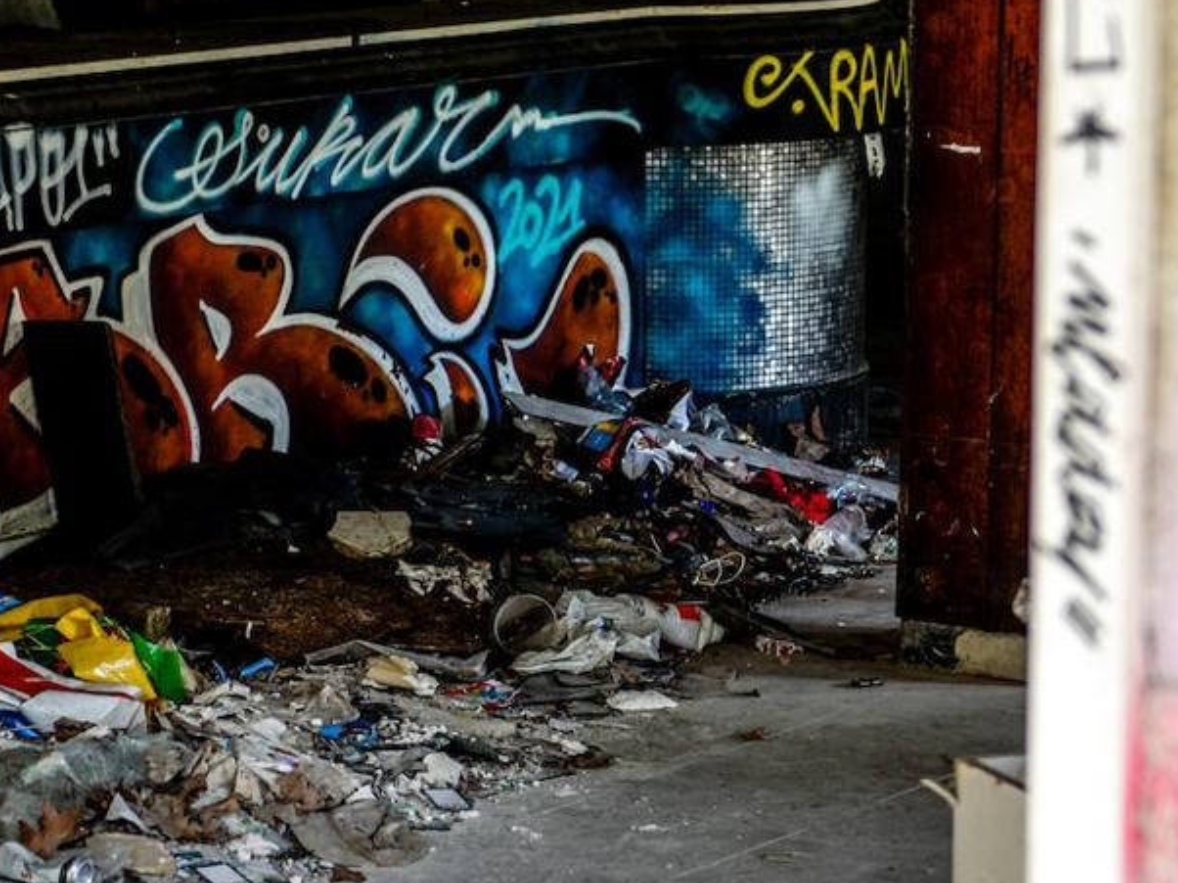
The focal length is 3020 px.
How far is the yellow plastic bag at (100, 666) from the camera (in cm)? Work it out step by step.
Edges: (58, 655), (152, 683)
Real size: about 32.4 cm
Apparent size = sqrt((152 - 58)^2 + (683 - 655)^2) = 98 px
Depth = focal length * real size / apparent size = 3020 * 32.4 / 98 = 998.4 cm
